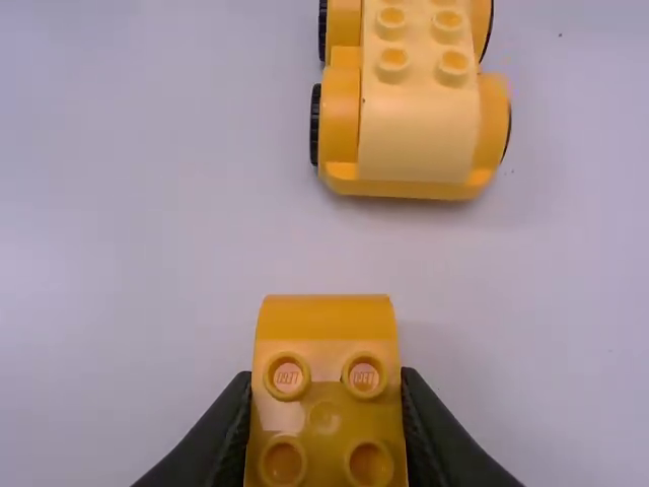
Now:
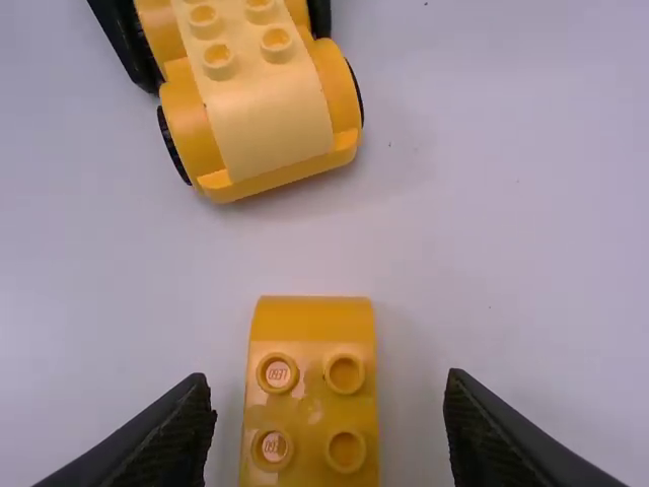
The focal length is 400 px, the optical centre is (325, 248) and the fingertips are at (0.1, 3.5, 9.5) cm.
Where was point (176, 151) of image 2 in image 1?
[318, 131]
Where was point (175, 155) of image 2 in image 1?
[315, 134]
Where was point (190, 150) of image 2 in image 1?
[330, 135]
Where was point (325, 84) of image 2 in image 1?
[482, 119]
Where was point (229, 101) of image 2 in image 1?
[387, 105]
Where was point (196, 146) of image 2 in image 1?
[338, 133]
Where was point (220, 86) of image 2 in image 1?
[383, 88]
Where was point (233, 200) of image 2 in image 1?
[351, 194]
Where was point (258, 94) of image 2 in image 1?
[416, 108]
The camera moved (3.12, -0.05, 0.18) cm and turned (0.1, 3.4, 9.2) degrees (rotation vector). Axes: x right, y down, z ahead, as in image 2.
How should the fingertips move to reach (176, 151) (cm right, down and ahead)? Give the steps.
In image 1: (318, 131)
Lens distortion: small
With the camera's turn undone = (318, 131) rotated by (-0.1, -3.4, -9.2) degrees = (276, 136)
Shift in x = 276 - 176 = 100 px
Pixels from centre = 276 - 325 = -49 px
Depth = (focal length × move right - pixels from centre × move ahead) / shift = (400 × 3.12 - (-49) × 0.18) / 100 = (1248 - (-8.82)) / 100 = 1256.82 / 100 = 12.6 cm
Right of the camera = (x - centre x) × depth / focal length = (176 - 325) × 12.6 / 400 = -4.7 cm
Down from the camera = (y - centre y) × depth / focal length = (151 - 248) × 12.6 / 400 = -3.1 cm
Offset = (right, down, depth) - fingertips = (-4.7, -3.1, 12.6) - (0.1, 3.5, 9.5) = (-4.8, -6.6, 3.1) cm
Between the fingers? no
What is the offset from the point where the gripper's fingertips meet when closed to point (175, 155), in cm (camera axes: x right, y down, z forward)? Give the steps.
In image 1: (315, 134)
Lens distortion: small
With the camera's turn undone = (315, 134) rotated by (-0.1, -3.4, -9.2) degrees = (273, 139)
Shift in x = 273 - 175 = 98 px
Pixels from centre = 273 - 325 = -52 px
Depth = (focal length × move right - pixels from centre × move ahead) / shift = (400 × 3.12 - (-52) × 0.18) / 98 = (1248 - (-9.36)) / 98 = 1257.36 / 98 = 12.8 cm
Right of the camera = (x - centre x) × depth / focal length = (175 - 325) × 12.8 / 400 = -4.8 cm
Down from the camera = (y - centre y) × depth / focal length = (155 - 248) × 12.8 / 400 = -3.0 cm
Offset = (right, down, depth) - fingertips = (-4.8, -3.0, 12.8) - (0.1, 3.5, 9.5) = (-4.9, -6.5, 3.3) cm
Between the fingers? no
